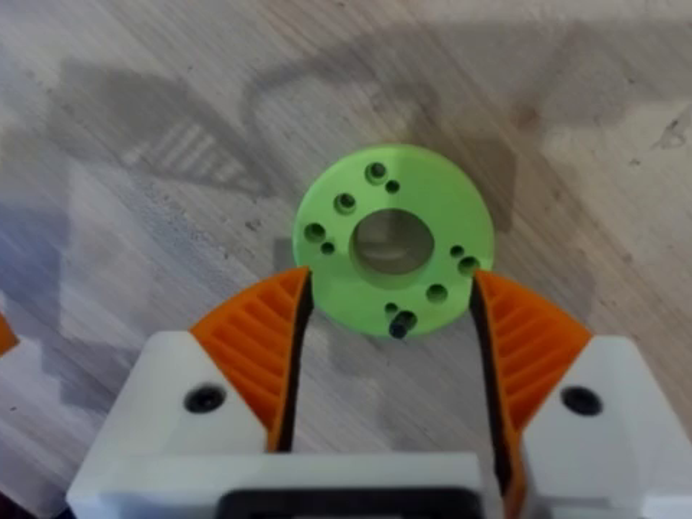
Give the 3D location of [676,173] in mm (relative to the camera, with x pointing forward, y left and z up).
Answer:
(225, -147, 38)

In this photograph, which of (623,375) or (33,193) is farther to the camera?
(33,193)

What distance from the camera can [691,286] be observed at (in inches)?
9.52

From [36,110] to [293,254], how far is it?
13.2 centimetres

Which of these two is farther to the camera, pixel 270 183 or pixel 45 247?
pixel 45 247

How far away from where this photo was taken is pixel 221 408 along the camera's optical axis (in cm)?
11.5

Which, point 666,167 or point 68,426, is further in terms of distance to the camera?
point 68,426

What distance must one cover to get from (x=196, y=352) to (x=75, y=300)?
0.592ft

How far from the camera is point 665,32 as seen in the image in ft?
0.677

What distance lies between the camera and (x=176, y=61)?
23.2 centimetres

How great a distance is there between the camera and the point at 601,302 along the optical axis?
0.249 meters

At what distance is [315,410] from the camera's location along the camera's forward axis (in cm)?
28.9

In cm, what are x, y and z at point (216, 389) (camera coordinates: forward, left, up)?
(12.1, 2.9, -2.9)

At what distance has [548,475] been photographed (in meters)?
0.097

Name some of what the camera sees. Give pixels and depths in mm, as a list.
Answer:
- green vegetable [394,240]: 248 mm

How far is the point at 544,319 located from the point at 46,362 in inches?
10.54

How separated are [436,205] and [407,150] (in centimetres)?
2.6

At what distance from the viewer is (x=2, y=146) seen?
0.833 feet
